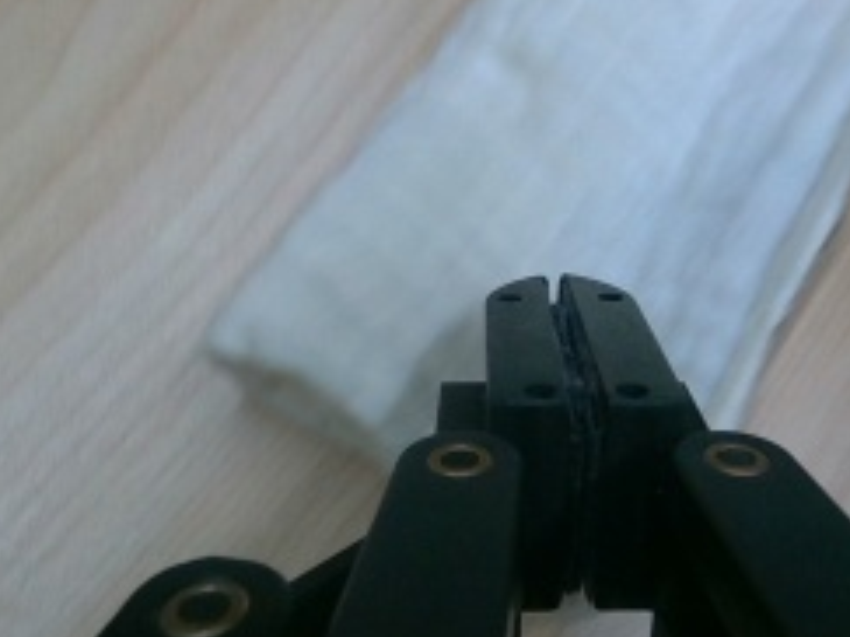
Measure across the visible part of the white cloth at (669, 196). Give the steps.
Actual span ≈ 7.8 cm
Edge pixels: (429, 71), (807, 268)
Apparent span = √((807 − 429)² + (268 − 71)²) = 426 px
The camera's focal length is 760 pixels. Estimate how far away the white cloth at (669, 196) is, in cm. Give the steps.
Depth = focal length × actual span / apparent span = 760 × 7.8 / 426 = 13.9 cm
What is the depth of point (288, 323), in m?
0.122
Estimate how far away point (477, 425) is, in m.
0.089
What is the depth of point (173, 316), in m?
0.120
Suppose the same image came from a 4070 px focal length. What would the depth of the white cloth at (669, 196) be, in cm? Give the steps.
Depth = focal length × actual span / apparent span = 4070 × 7.8 / 426 = 74.5 cm
